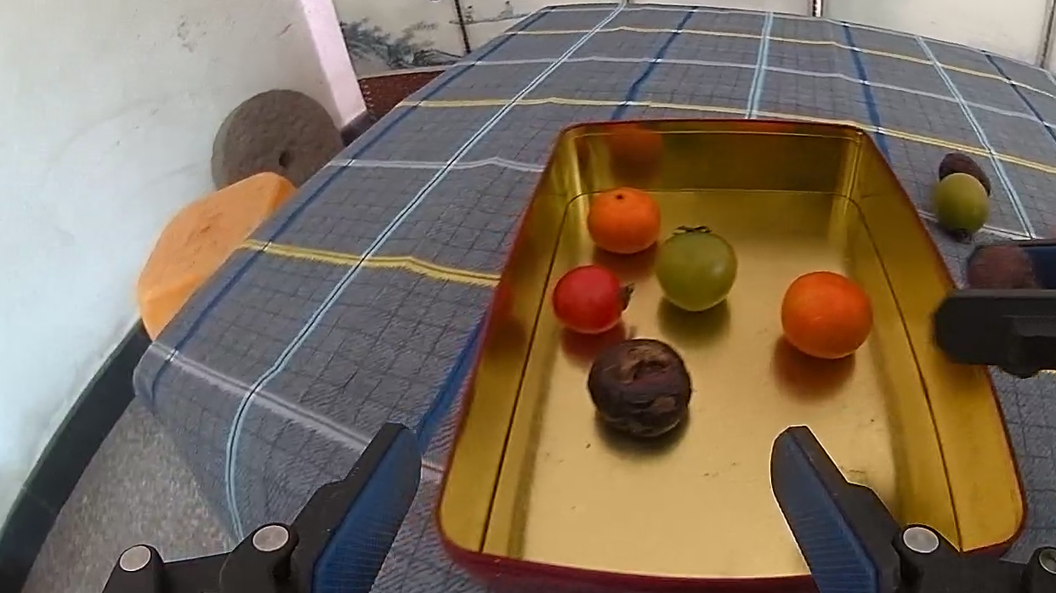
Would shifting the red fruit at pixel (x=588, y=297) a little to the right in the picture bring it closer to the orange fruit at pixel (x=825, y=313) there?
yes
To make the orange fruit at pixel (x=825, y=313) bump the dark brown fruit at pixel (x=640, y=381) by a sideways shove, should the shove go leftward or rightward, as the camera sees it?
leftward
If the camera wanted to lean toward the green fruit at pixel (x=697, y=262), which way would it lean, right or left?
right
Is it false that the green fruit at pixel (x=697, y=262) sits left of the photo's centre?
yes
